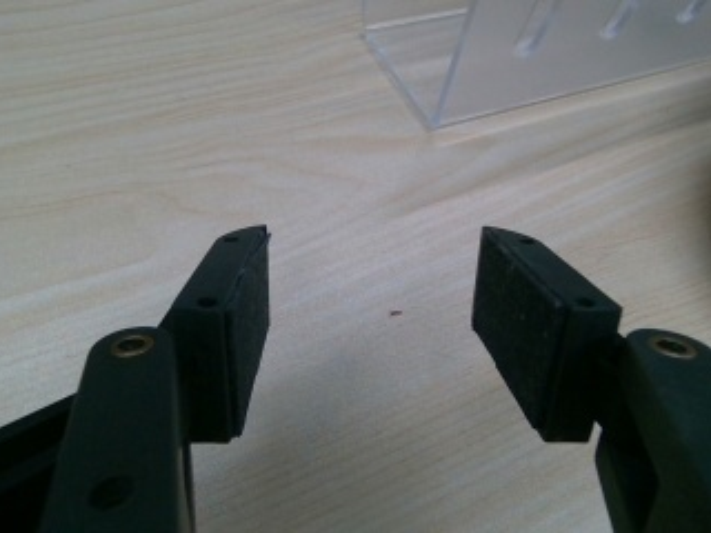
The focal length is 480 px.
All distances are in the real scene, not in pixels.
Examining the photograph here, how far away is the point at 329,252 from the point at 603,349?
91 mm

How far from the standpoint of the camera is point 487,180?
0.176 metres

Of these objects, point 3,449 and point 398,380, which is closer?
point 3,449

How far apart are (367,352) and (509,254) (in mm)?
58

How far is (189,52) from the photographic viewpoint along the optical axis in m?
0.195

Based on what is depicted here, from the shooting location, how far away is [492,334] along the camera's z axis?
99 millimetres

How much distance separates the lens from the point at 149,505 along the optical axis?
45 millimetres

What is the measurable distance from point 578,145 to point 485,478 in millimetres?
135

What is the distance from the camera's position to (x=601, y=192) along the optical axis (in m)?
0.180

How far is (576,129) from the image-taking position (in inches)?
7.73

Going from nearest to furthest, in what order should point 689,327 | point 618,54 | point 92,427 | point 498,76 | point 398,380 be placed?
point 92,427, point 398,380, point 689,327, point 498,76, point 618,54

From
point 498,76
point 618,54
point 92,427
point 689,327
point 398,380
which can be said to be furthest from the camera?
point 618,54

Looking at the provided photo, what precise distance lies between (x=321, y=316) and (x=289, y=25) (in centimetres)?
14.2

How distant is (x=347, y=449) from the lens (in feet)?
0.399

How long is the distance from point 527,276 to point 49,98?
0.590ft

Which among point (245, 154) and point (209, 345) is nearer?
point (209, 345)

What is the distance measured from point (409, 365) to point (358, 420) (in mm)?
21

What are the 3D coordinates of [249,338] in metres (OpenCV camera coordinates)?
(-0.019, 0.013, 0.086)

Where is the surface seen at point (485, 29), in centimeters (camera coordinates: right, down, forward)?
(4.1, -7.5, 15.3)

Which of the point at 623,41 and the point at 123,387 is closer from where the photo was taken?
the point at 123,387

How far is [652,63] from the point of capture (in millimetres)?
213

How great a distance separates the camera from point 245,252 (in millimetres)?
91

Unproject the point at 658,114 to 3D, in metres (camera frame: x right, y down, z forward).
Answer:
(0.129, -0.065, 0.208)
